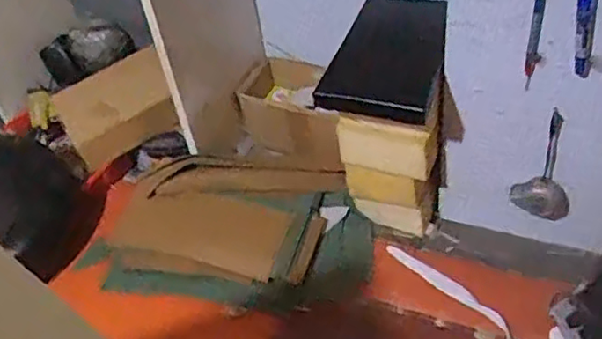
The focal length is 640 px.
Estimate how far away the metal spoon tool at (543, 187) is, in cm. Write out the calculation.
Edge pixels: (559, 111), (510, 202)
True size parallel to the image plane ≈ 16.0 cm
Size in pixels = √((559 - 510)² + (202 - 111)²) = 103 px
Depth = focal length × true size / size in pixels = 640 × 16.0 / 103 = 99.4 cm
